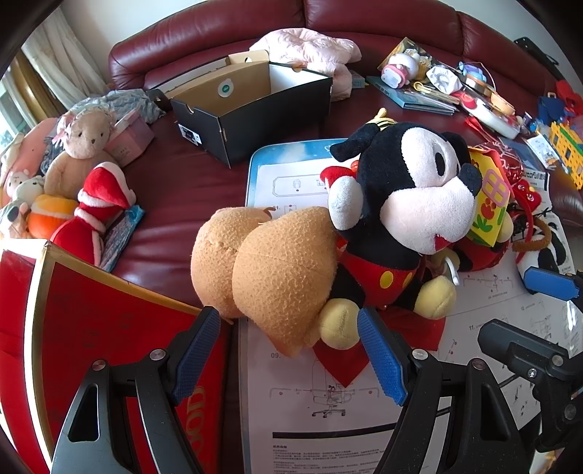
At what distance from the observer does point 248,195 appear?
0.36 metres

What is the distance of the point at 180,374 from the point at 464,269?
31.9cm

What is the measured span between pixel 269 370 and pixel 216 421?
4.05 inches

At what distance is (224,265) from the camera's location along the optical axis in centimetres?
19.5

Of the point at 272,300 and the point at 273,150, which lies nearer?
the point at 272,300

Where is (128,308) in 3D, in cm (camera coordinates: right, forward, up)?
(-10.1, 11.1, -3.7)

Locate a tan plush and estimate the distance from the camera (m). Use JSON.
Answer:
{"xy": [277, 266], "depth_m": 0.159}

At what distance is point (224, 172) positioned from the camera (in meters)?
0.41

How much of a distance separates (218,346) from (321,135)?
1.465 ft

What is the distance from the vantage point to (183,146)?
481 millimetres

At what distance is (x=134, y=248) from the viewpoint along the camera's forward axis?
355mm

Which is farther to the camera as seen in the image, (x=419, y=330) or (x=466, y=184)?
(x=419, y=330)

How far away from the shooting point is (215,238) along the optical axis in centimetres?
20.5

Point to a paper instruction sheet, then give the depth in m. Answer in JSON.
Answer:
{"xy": [328, 401], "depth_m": 0.212}

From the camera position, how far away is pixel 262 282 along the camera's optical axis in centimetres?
16.2

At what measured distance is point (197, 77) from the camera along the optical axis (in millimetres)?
522

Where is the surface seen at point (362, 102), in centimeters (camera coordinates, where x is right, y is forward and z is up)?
(20.6, 52.0, 42.1)

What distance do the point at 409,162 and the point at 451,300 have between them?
0.394ft

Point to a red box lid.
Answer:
[91,346]

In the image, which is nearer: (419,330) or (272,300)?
(272,300)

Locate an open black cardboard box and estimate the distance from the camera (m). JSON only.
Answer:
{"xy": [255, 109], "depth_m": 0.341}
